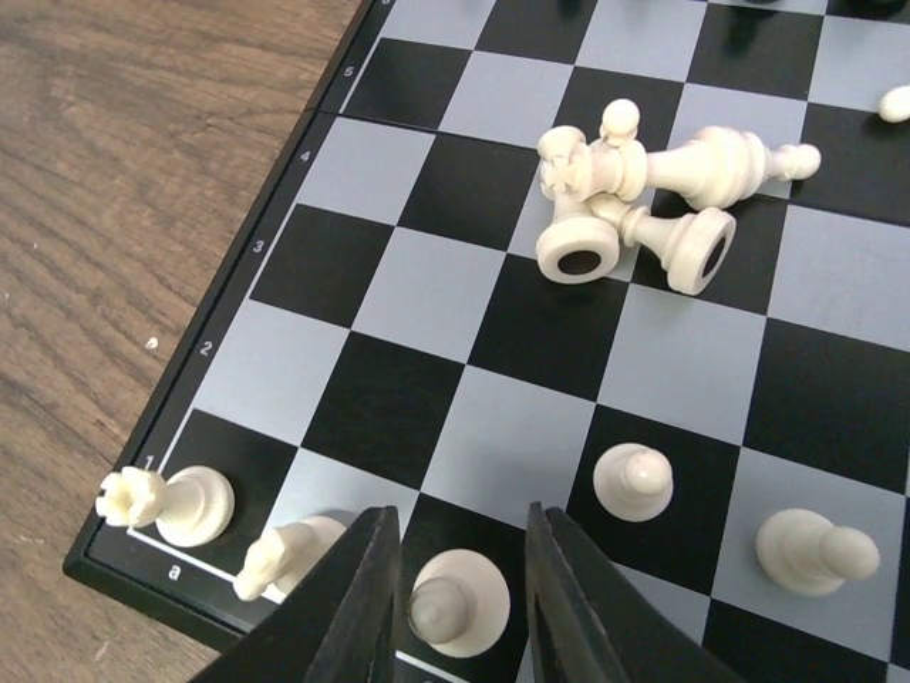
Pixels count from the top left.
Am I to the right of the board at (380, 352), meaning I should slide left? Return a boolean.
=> True
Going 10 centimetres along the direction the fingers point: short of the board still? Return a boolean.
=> False
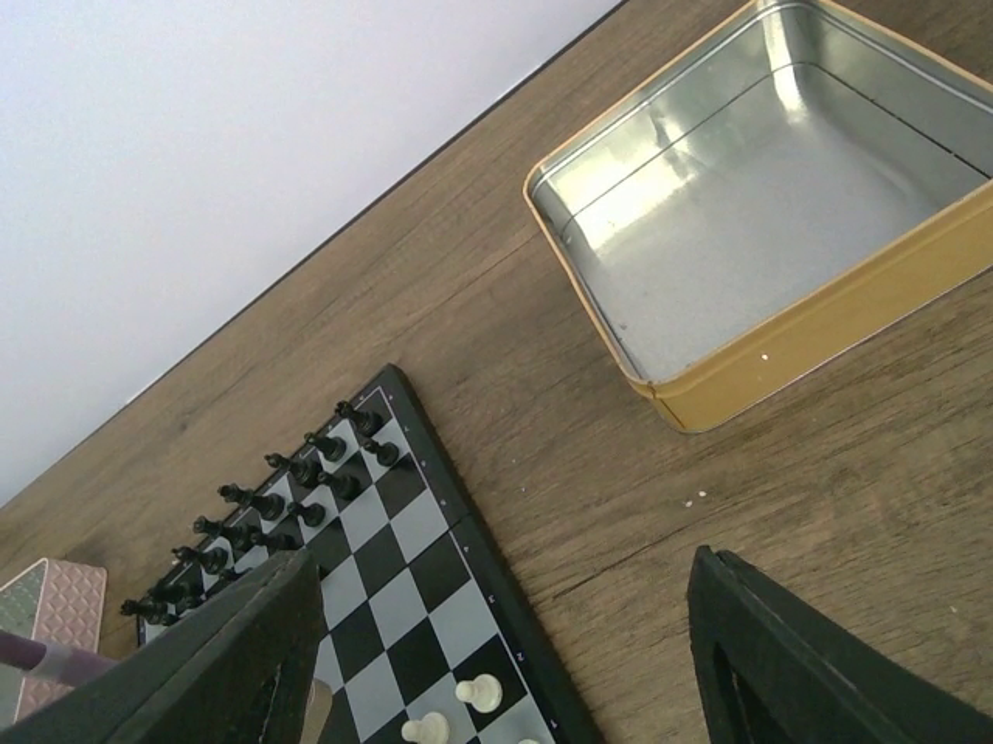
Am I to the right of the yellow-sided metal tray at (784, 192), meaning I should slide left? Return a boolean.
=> False
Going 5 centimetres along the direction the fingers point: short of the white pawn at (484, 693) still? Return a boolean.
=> True
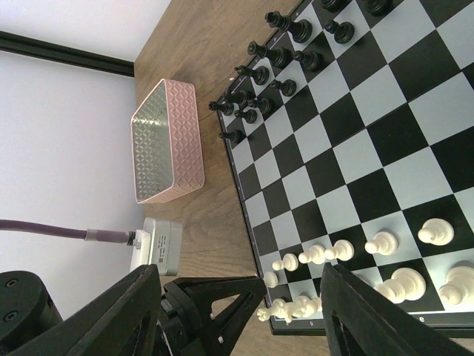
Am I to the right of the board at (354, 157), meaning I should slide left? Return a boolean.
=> False
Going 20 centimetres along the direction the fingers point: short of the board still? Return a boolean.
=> False
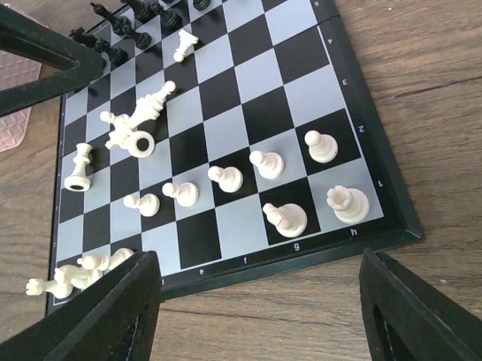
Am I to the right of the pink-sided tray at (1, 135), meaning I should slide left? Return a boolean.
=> True
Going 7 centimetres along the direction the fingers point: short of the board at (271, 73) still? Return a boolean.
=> True
